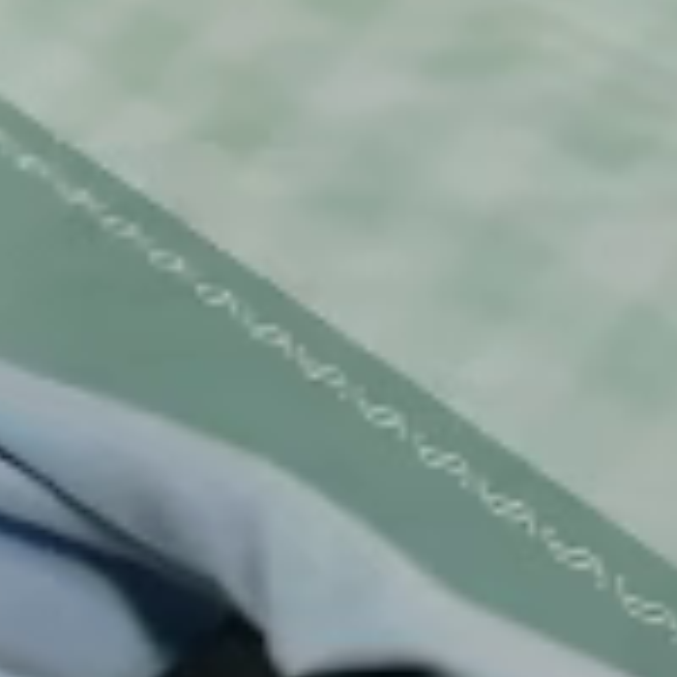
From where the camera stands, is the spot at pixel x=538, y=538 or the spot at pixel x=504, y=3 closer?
the spot at pixel x=538, y=538

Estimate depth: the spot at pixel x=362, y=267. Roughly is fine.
65cm

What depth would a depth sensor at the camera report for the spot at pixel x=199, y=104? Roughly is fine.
71cm

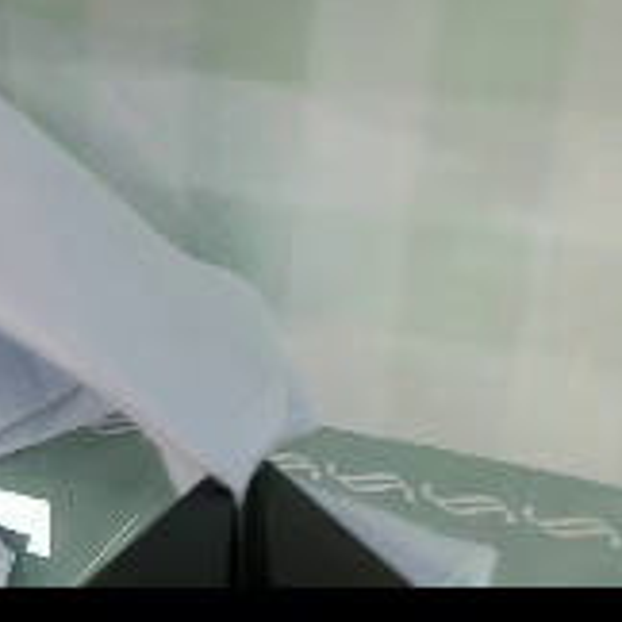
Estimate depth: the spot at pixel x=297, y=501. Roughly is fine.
17cm

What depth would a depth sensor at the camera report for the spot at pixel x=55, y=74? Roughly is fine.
31cm

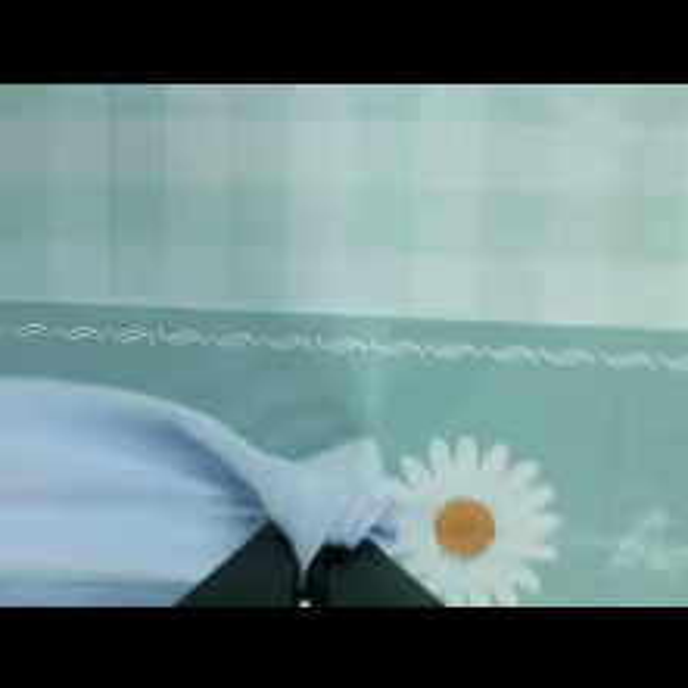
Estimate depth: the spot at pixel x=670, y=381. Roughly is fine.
45cm

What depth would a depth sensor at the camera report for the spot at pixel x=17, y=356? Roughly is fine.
47cm

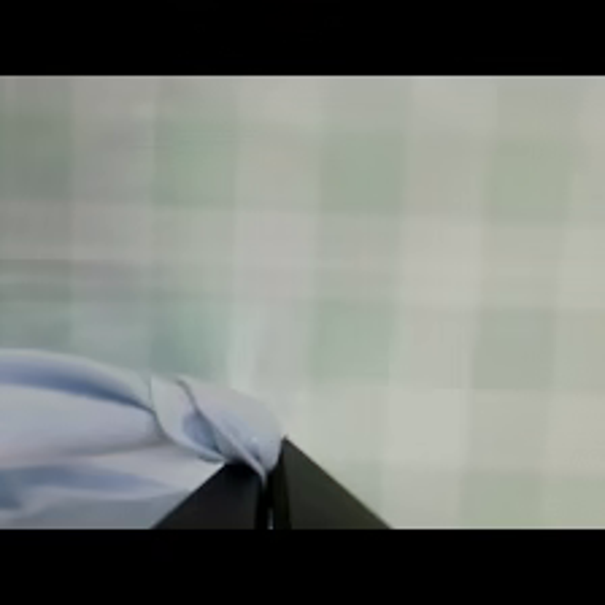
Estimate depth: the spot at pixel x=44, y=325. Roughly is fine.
31cm

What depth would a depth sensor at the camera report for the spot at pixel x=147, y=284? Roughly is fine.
31cm

